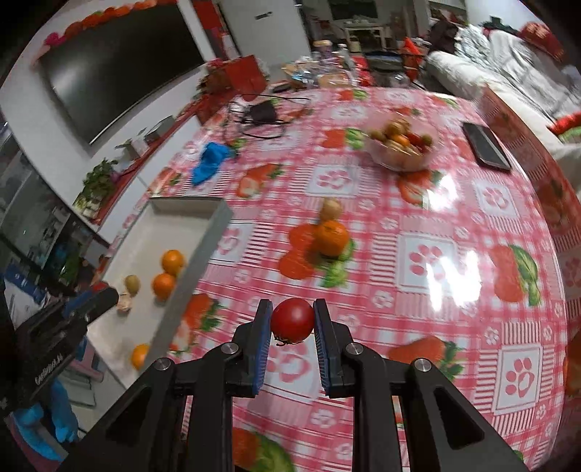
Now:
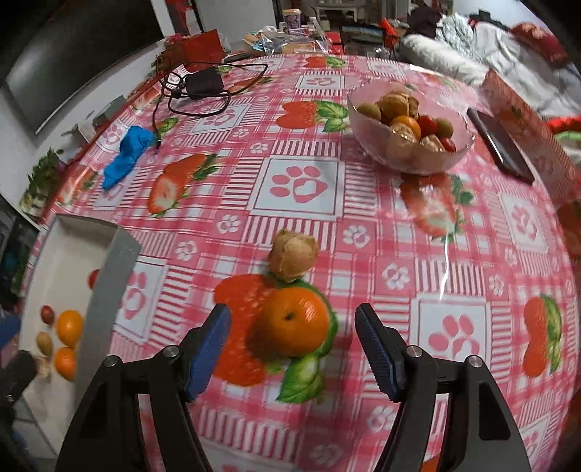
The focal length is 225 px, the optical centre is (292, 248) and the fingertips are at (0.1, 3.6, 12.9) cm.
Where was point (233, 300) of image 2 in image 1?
[297, 236]
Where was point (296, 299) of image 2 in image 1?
[331, 224]
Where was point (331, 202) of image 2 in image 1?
[352, 188]
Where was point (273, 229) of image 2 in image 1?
[320, 202]
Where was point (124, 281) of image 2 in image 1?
[221, 234]
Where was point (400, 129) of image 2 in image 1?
[391, 144]
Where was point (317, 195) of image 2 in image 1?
[344, 185]
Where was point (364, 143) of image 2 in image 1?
[372, 155]
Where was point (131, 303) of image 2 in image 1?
[226, 245]
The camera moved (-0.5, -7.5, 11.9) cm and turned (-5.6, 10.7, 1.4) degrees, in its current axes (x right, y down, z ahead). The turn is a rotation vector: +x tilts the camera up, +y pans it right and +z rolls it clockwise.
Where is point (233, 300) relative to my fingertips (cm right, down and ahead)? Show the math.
In image 1: (297, 236)
Lens distortion: small
With the camera's turn undone = (297, 236) rotated by (5.6, -10.7, -1.4) degrees = (254, 214)
Disparity in y = 214 − 300 = -86 px
Pixels from centre = 214 − 248 = -34 px
Depth = (focal length × move down − pixels from centre × move ahead) / disparity = (225 × (-7.5) − (-34) × 11.9) / (-86) = (-1687.5 − (-404.6)) / (-86) = -1282.9 / (-86) = 14.9 cm
Right of the camera ≈ -4.1 cm
Down from the camera ≈ 3.6 cm
From the fingertips = (right, down, depth) − fingertips = (-4.1, 3.6, 14.9) − (0.1, 3.6, 12.9) = (-4.2, 0.0, 2.0) cm
Would closing now pinch that exact spot? no
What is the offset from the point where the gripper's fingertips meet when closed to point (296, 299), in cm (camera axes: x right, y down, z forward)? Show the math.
In image 1: (331, 224)
Lens distortion: small
With the camera's turn undone = (331, 224) rotated by (5.6, -10.7, -1.4) degrees = (288, 201)
Disparity in y = 201 − 299 = -98 px
Pixels from centre = 201 − 248 = -47 px
Depth = (focal length × move down − pixels from centre × move ahead) / disparity = (225 × (-7.5) − (-47) × 11.9) / (-98) = (-1687.5 − (-559.3)) / (-98) = -1128.2 / (-98) = 11.5 cm
Right of the camera = (x − centre x) × depth / focal length = (296 − 292) × 11.5 / 225 = 0.2 cm
Down from the camera = (y − centre y) × depth / focal length = (299 − 248) × 11.5 / 225 = 2.6 cm
From the fingertips = (right, down, depth) − fingertips = (0.2, 2.6, 11.5) − (0.1, 3.6, 12.9) = (0.1, -1.0, -1.4) cm
Would closing now pinch that exact spot? maybe
